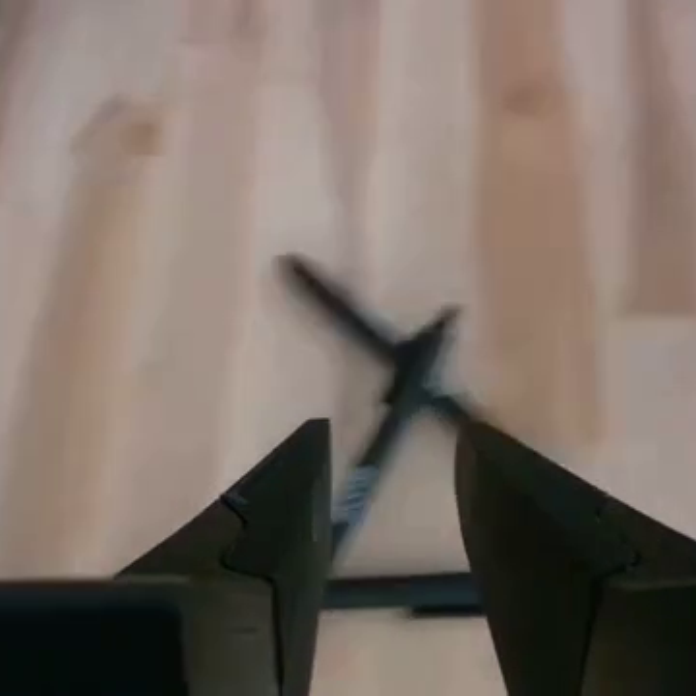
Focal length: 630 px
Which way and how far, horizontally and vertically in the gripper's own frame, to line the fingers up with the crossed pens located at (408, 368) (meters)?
right: 0.011 meters; down: 0.028 meters
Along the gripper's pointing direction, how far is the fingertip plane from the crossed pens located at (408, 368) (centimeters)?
10.3 centimeters
